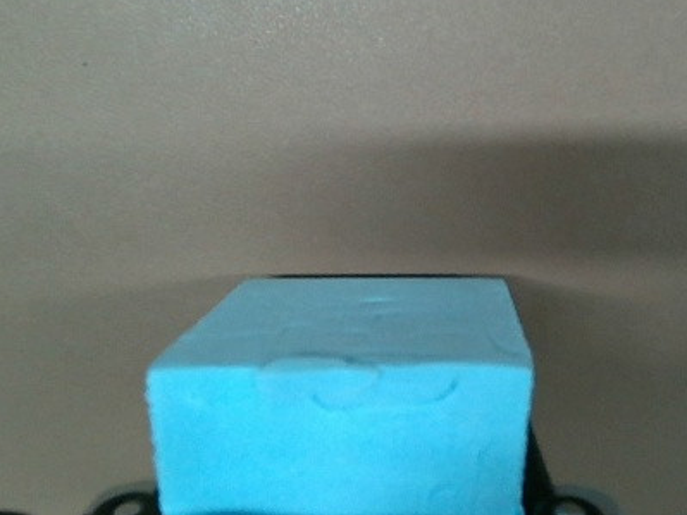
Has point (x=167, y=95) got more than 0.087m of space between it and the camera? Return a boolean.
true

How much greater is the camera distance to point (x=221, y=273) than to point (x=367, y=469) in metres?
0.070m

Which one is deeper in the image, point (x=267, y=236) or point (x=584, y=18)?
point (x=267, y=236)

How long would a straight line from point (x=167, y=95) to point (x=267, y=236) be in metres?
0.043m

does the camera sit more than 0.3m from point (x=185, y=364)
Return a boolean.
false

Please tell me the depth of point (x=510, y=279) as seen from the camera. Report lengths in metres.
0.168m

